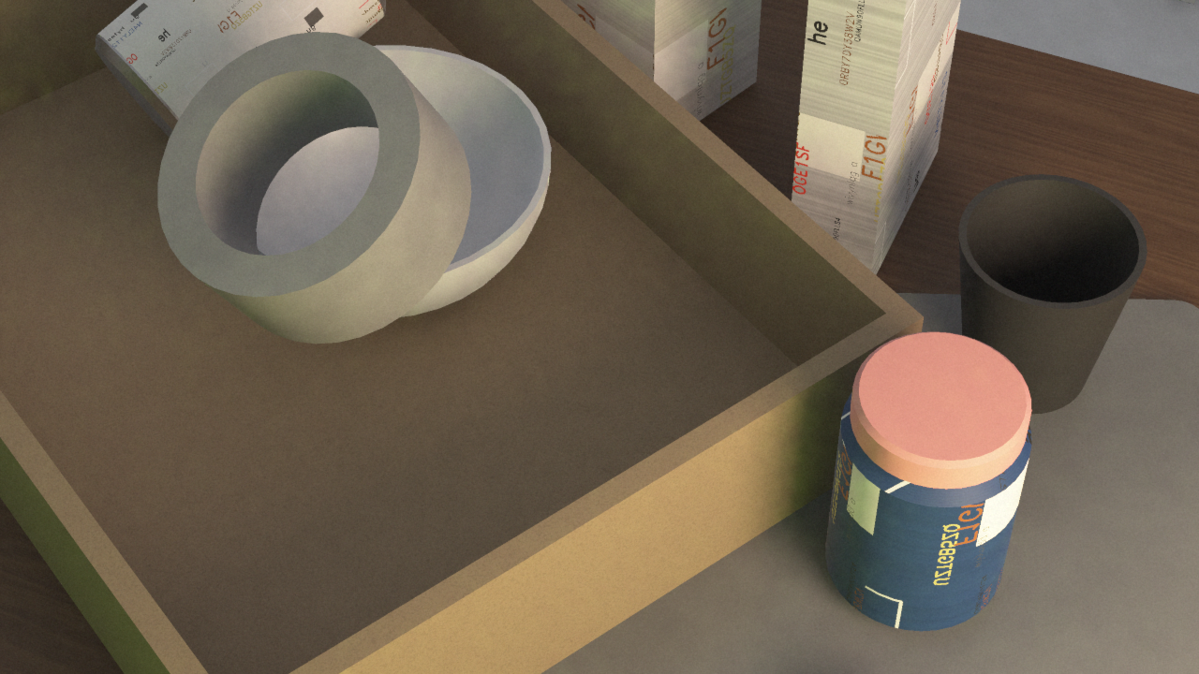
Question: Could you work out the distance between the jar at <927, 480> and the cup at <1048, 263>?
Answer: The distance is about 17.9 cm.

Question: In terms of distance from the camera, by what margin does the cup at <1048, 263> exceed the jar at <927, 480>?
Answer: Just about 14.4 cm.

Question: Tell me the distance from the viewpoint to the spot at pixel <1192, 216>.
Answer: Depth: 92.7 cm.

